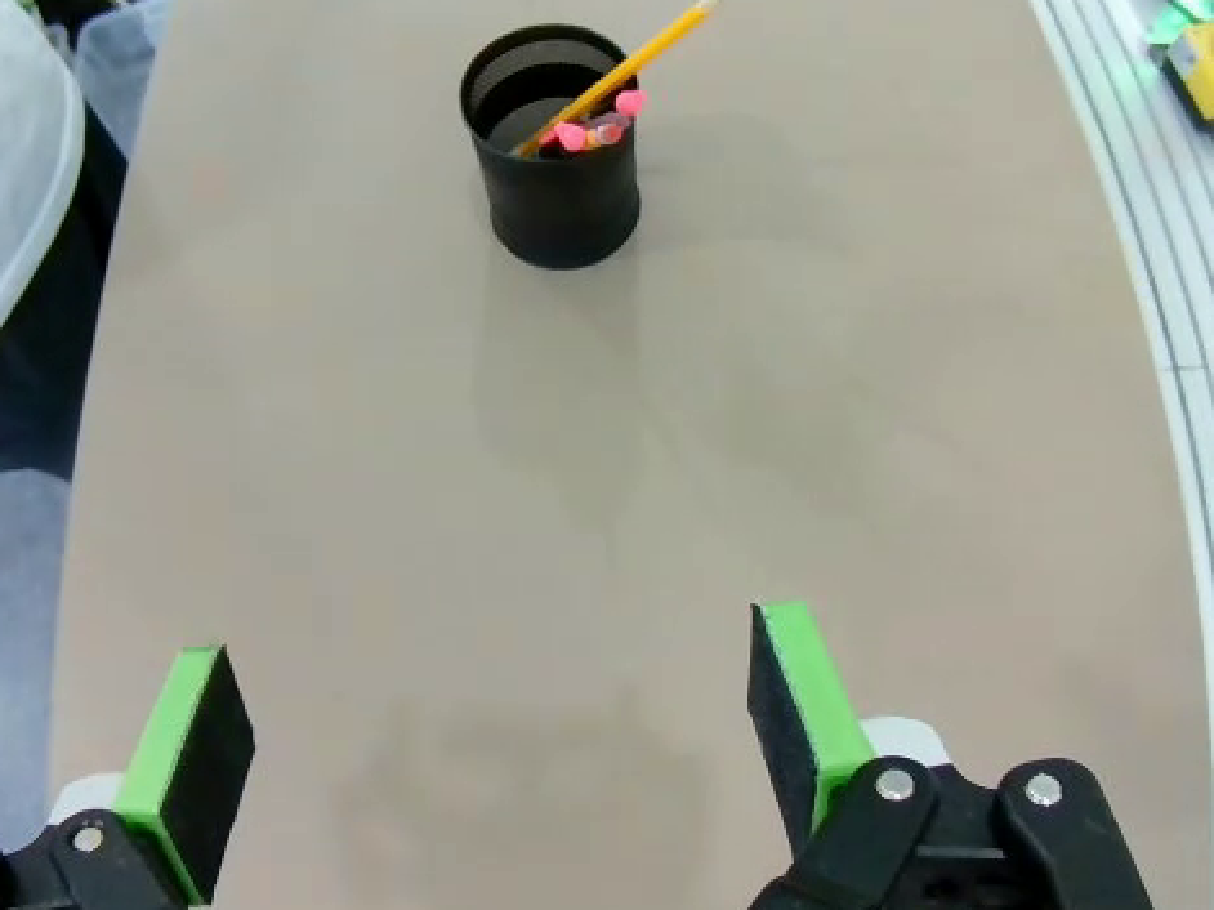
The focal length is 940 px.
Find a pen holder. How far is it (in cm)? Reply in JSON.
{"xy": [560, 212], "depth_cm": 44.4}
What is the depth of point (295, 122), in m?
0.560
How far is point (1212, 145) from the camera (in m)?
0.597
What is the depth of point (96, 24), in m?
1.746
